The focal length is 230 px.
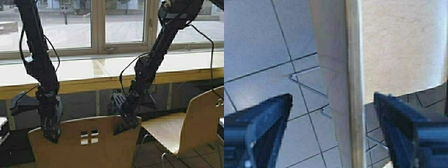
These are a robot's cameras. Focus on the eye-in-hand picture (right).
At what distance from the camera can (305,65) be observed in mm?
982

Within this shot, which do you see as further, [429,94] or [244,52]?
[429,94]

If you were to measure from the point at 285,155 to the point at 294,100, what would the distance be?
31.5cm

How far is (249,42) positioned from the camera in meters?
0.86

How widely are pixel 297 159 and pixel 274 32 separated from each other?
65.9 centimetres

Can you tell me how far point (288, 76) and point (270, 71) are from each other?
7.6 centimetres

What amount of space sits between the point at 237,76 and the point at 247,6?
267mm

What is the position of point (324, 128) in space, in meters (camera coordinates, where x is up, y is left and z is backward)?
(-0.191, 0.055, -1.167)

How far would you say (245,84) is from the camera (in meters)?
0.93

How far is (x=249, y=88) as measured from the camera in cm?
94.5

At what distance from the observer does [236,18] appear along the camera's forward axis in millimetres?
816

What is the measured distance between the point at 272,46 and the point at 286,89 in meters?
0.20

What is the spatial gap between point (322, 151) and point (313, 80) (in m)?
0.43

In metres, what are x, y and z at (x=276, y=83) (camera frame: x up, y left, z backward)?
(0.027, 0.245, -0.975)

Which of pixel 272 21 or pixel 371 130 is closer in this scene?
pixel 272 21

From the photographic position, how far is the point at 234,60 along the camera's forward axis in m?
0.88

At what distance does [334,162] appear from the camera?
1305 mm

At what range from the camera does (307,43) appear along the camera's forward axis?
941mm

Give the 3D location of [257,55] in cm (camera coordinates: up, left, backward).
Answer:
(13.4, 30.2, -89.6)

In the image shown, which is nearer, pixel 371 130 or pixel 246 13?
pixel 246 13

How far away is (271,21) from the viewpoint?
0.86 metres
